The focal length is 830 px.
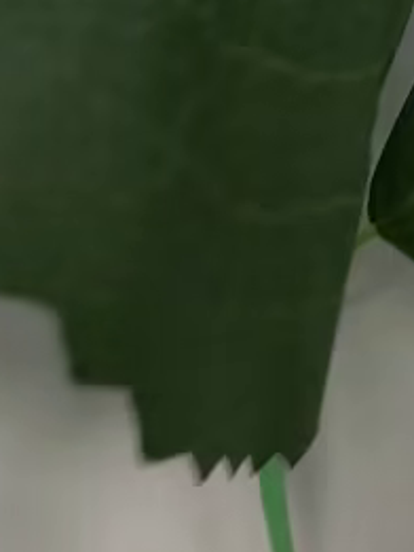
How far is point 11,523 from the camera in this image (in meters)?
0.148

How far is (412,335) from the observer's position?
0.507 feet

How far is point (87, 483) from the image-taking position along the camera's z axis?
14.9cm

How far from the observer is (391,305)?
6.06 inches

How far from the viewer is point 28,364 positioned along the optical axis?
0.147m
